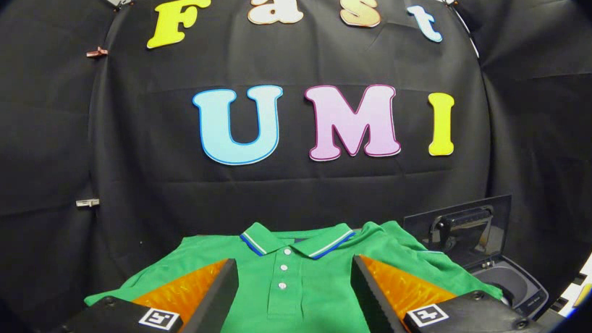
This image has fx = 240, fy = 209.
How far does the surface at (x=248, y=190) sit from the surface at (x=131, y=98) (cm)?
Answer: ~65.2 cm.
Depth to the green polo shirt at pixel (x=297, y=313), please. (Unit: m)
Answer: ~0.184 m.
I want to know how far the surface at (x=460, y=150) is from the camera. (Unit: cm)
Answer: ~87.9 cm.
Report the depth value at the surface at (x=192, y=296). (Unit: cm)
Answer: ~9.1 cm.
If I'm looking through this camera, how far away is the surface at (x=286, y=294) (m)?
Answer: ~0.217 m.
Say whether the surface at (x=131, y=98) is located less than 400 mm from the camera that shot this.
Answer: No.
